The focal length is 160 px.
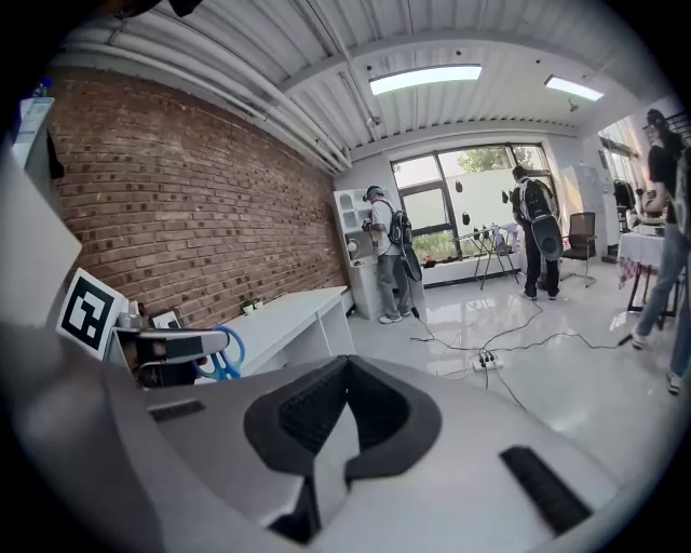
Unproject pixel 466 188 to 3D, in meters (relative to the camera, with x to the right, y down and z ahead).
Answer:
(2.206, -1.644, 2.462)

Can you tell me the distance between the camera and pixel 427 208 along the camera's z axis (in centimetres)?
281.1

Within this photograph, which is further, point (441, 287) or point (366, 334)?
point (441, 287)

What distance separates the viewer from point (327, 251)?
7.817 feet

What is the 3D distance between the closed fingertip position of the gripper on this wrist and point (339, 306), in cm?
109.8

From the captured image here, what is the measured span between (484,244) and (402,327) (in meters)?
2.265

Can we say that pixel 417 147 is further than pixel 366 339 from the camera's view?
Yes

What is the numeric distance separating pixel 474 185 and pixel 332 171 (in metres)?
2.769

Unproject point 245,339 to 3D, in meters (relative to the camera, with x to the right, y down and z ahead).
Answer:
(-0.435, 0.268, 0.593)

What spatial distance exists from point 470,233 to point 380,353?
9.010ft

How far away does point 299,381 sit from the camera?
0.072 m

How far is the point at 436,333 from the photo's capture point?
148.4cm

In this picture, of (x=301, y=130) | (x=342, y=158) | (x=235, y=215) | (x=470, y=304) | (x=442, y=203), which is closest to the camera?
(x=235, y=215)

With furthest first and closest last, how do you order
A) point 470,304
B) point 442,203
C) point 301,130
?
point 442,203
point 470,304
point 301,130

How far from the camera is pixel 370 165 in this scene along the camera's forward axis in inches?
108.97

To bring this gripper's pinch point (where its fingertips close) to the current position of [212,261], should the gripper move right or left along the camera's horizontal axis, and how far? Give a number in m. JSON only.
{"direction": "left", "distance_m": 0.873}

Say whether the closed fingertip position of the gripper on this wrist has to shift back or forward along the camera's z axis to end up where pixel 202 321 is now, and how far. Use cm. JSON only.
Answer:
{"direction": "forward", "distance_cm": 64.3}

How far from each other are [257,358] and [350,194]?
2403mm

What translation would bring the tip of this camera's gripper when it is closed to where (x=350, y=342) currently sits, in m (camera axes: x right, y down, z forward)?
(0.015, 0.481, 1.139)

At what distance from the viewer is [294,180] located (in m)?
1.809

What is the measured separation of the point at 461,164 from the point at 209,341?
3.882 meters

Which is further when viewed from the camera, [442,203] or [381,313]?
[442,203]

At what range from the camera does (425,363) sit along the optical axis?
3.727ft

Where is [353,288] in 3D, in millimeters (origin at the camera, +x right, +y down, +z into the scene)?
(66, 204, 2543)

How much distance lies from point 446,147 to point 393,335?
3.456 metres

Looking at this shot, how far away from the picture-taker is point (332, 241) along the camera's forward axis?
2.563 meters

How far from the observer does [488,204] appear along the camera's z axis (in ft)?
7.801
